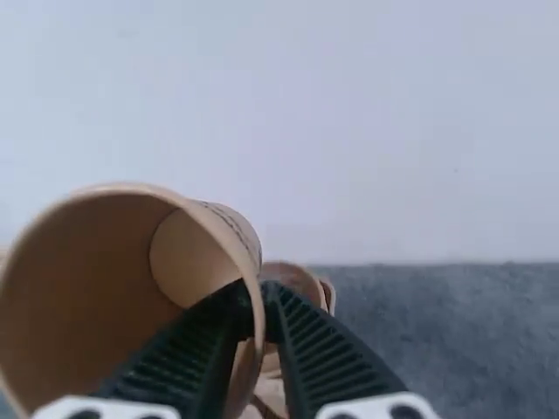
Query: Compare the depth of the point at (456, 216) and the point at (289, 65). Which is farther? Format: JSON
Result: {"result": "point at (456, 216)"}
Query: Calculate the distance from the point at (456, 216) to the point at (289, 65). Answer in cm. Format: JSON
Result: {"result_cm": 23}
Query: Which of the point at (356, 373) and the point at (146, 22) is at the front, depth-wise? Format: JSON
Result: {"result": "point at (356, 373)"}
